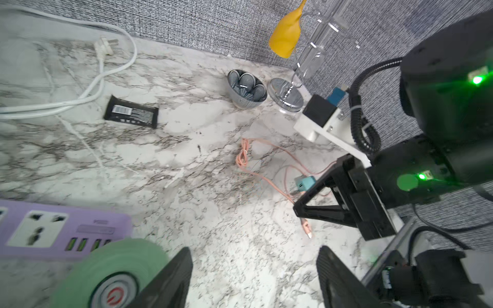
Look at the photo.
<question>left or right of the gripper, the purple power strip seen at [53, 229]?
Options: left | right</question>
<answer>left</answer>
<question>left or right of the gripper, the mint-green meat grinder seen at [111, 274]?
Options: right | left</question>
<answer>left</answer>
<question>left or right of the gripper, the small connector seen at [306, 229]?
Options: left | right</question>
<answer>right</answer>
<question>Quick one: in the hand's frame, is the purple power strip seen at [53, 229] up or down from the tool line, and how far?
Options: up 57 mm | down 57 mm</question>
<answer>down 57 mm</answer>
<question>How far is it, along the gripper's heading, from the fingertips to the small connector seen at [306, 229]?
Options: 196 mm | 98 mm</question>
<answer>196 mm</answer>
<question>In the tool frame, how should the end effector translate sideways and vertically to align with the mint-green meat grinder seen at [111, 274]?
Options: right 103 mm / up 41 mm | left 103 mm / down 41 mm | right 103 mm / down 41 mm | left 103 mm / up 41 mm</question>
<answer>left 103 mm / down 41 mm</answer>
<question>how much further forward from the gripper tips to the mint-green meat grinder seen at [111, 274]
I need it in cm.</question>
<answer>1.4 cm.</answer>
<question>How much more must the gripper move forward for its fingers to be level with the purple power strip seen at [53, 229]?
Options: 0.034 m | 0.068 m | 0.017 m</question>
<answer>0.068 m</answer>
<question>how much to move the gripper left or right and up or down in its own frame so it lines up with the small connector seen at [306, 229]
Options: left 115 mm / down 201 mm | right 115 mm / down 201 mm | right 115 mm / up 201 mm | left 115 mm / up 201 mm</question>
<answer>right 115 mm / down 201 mm</answer>
